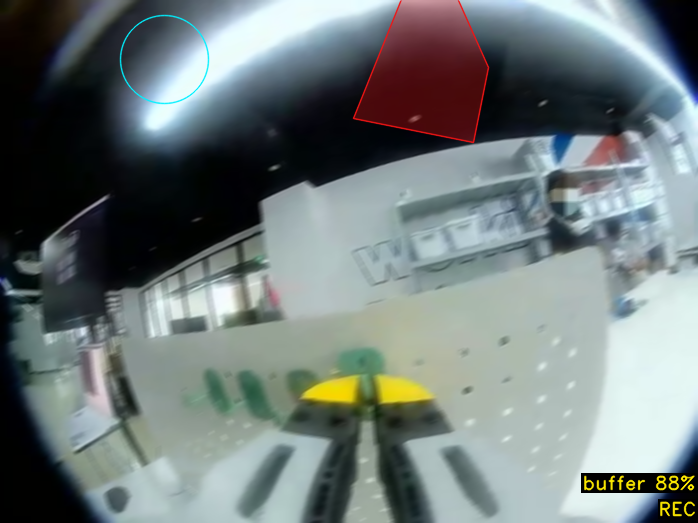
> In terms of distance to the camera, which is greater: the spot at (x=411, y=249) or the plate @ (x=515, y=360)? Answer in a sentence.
The spot at (x=411, y=249) is farther.
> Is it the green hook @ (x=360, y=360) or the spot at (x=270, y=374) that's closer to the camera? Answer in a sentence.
It's the green hook @ (x=360, y=360).
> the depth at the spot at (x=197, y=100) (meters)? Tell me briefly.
1.2 m, roughly.
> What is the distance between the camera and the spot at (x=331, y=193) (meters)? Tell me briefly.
2.9 m.
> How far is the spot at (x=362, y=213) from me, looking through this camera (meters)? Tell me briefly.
2.8 m from the camera.
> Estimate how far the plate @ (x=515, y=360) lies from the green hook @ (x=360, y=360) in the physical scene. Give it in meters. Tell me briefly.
Straight line: 0.1 m.
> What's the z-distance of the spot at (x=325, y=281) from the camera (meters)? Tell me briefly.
Approximately 2.7 m.
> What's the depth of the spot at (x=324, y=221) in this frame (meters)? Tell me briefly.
Estimated at 2.9 m.
